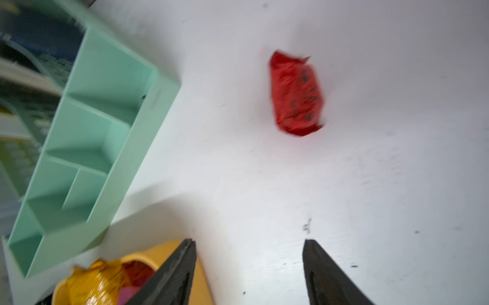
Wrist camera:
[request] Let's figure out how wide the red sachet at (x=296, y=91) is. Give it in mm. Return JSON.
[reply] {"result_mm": 47}
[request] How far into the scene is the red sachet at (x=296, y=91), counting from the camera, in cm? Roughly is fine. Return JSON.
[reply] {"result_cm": 16}
